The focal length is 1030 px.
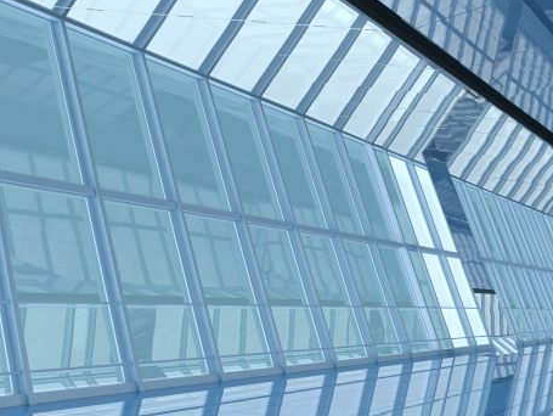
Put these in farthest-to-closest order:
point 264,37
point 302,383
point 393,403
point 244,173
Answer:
point 244,173, point 302,383, point 264,37, point 393,403

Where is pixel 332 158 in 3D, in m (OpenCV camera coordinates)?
(2.15, -1.99, 41.02)

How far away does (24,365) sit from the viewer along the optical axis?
10.3 meters

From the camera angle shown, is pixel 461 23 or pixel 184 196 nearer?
pixel 461 23

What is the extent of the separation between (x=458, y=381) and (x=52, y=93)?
3370 cm

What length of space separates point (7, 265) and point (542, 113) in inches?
328

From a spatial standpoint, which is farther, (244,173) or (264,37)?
(244,173)

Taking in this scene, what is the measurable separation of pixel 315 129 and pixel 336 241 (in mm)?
22035

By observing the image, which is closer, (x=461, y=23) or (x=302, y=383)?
(x=461, y=23)

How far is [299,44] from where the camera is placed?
12019mm

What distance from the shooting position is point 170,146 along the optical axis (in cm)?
4100

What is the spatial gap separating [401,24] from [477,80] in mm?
3096

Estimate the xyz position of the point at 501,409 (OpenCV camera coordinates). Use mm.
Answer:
(2095, 1821, 10644)

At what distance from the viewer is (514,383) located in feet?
46.9

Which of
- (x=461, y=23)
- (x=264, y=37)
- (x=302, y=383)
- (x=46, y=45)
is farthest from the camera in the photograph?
(x=46, y=45)

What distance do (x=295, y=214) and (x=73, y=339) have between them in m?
10.4

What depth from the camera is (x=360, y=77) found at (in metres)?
13.8

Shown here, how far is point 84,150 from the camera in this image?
12.6m

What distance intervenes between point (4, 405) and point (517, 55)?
6668 millimetres

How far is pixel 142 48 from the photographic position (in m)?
14.4

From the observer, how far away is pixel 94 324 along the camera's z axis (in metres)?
40.8

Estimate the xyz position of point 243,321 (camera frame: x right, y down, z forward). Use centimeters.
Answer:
(-119, 373, 3682)

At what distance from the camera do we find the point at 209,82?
55.3 ft
